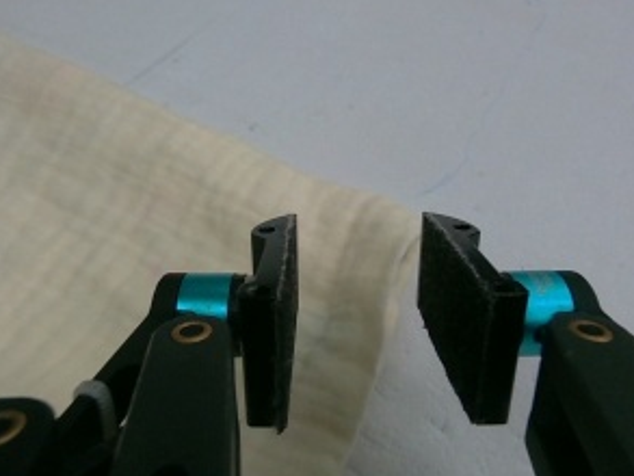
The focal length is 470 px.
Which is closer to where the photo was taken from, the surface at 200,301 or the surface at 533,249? the surface at 200,301
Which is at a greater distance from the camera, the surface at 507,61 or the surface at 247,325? the surface at 507,61
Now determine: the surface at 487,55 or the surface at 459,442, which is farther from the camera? the surface at 487,55
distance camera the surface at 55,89 19.1cm
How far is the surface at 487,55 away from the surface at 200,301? 18.6cm
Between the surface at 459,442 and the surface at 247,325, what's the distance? 7.4cm
